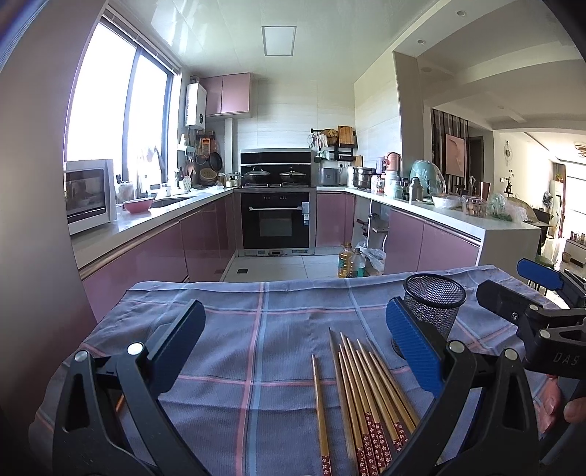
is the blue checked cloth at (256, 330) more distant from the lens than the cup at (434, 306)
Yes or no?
yes
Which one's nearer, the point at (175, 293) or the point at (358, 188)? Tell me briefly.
The point at (175, 293).
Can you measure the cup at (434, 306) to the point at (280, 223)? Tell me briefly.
Roughly 232 cm in a straight line.
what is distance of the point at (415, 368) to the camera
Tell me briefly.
7 cm, roughly.
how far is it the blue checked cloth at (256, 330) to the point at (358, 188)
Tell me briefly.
About 213 cm apart.
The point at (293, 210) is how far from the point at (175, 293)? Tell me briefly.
213 cm or so.
